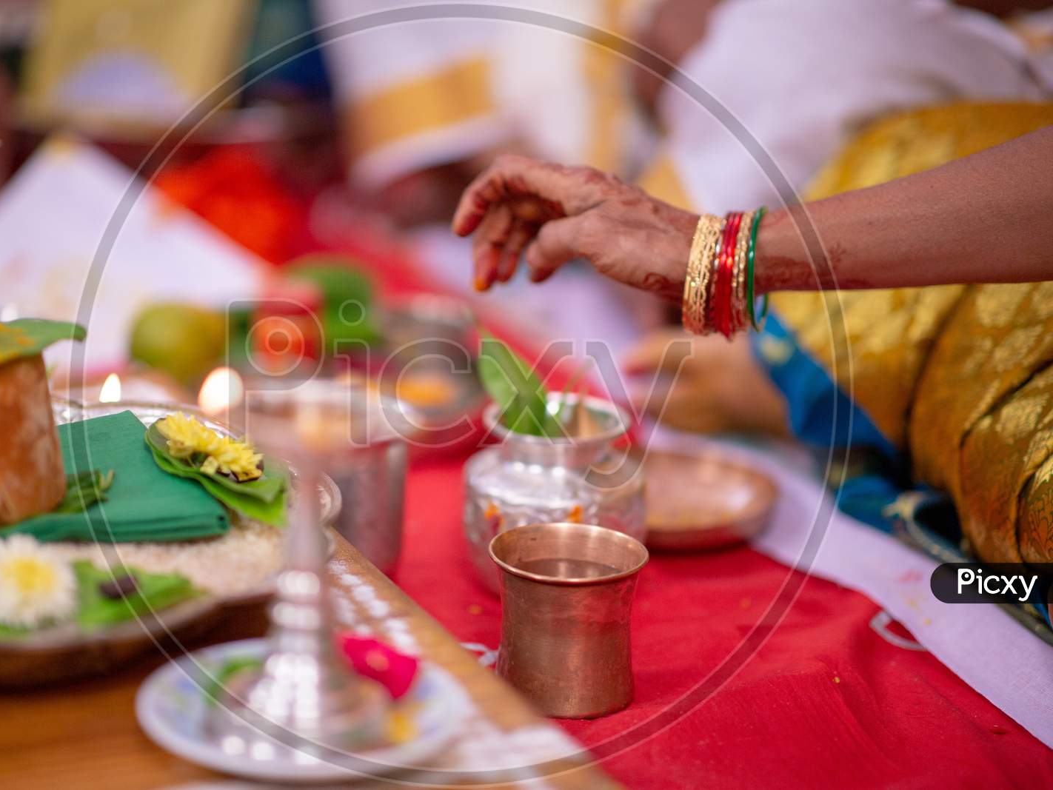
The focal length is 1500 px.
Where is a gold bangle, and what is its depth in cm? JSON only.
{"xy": [700, 272], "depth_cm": 75.7}
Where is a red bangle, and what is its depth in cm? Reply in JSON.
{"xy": [725, 276], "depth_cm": 75.8}
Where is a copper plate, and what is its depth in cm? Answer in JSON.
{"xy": [703, 501], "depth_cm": 94.7}
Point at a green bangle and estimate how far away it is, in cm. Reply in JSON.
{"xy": [754, 275], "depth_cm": 76.1}
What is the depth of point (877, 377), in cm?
92.2
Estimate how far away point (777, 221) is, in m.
0.760
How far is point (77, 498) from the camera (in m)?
0.654
